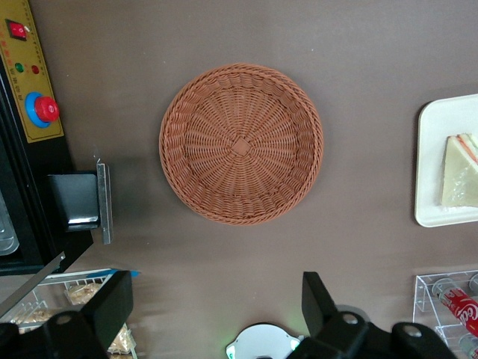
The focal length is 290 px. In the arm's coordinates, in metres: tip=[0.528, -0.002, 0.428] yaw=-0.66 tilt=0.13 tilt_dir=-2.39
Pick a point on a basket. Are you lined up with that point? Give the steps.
Basket: at (240, 143)
Where the gripper would land: (237, 148)
Error right in the picture ≈ 0.006 m
Error up in the picture ≈ 0.009 m
Picture right, in the arm's axes = (cos(yaw), sin(yaw)) = (cos(-0.66), sin(-0.66)) = (0.790, -0.613)
Picture up, in the arm's axes = (-sin(yaw), cos(yaw)) = (0.613, 0.790)
Move = error right × picture right + error up × picture up = 0.006 × (0.790, -0.613) + 0.009 × (0.613, 0.790) = (0.010, 0.003) m
Goal = tip + move = (0.528, -0.002) + (0.010, 0.003) = (0.538, 0.001) m
Distance to move = √(0.010² + 0.003²) = 0.010 m
Lined up (within 0.02 m)? 0.010 < 0.02, so yes
